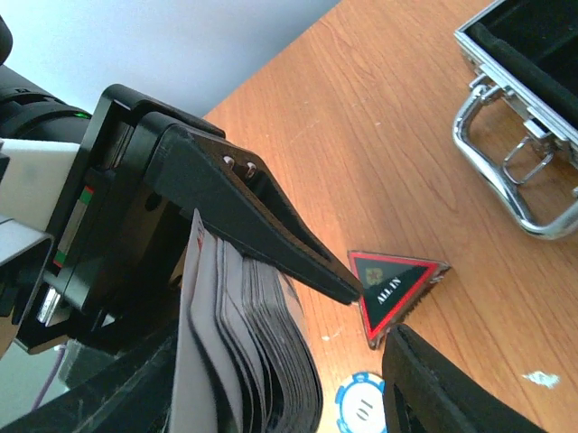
Does the blue-white chip located at [366, 410] appear closer to the camera than the point at [192, 416] in this picture? Answer yes or no.
No.
From where this photo was taken, how far away is the point at [234, 367]?
0.074 meters.
How far is the point at [192, 416] away from the blue-white chip located at [366, 410]?
0.169 meters.
What distance separates the point at [413, 313] from the camera?
0.211 meters.
Distance of the point at [53, 51] from camera < 0.3 meters? Answer yes or no.
No.
Of the two, the point at [53, 281] and the point at [427, 65], which is closest to the camera?
The point at [53, 281].
